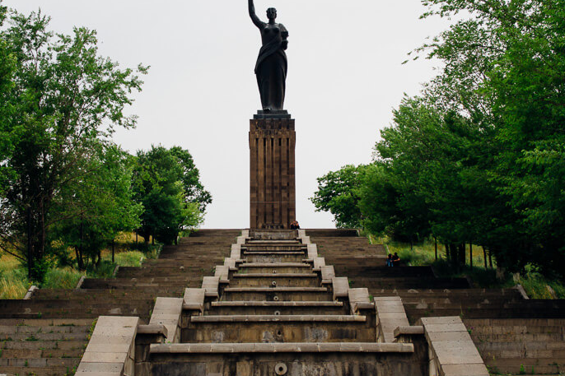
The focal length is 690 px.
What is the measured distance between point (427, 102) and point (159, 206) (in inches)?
548

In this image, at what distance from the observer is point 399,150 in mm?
26686

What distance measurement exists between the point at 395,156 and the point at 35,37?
14558 mm

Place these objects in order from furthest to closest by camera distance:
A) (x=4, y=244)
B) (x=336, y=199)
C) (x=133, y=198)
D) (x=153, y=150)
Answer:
(x=336, y=199), (x=153, y=150), (x=133, y=198), (x=4, y=244)

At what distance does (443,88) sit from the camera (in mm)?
24832

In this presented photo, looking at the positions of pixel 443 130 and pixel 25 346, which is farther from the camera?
pixel 443 130

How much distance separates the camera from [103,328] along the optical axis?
11605 millimetres

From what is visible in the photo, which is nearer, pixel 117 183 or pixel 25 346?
pixel 25 346

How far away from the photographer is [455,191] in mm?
20782

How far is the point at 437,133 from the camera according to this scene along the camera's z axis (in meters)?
22.5

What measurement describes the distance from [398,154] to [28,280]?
1466 cm

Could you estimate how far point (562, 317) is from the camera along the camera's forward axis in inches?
600

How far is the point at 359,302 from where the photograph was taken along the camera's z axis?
47.8 ft

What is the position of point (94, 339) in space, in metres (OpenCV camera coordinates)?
(-3.08, 2.48, 11.22)

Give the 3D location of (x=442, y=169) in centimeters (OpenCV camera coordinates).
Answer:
(503, -57, 2164)

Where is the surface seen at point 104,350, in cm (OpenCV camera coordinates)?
(-283, 259, 1089)

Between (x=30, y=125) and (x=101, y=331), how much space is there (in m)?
12.3

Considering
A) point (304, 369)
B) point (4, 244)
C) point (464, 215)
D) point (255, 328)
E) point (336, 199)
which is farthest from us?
point (336, 199)

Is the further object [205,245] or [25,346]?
[205,245]

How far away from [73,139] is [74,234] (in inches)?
179

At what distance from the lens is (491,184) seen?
62.1 feet

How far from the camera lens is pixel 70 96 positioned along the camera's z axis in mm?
23771

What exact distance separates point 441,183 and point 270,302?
849 centimetres
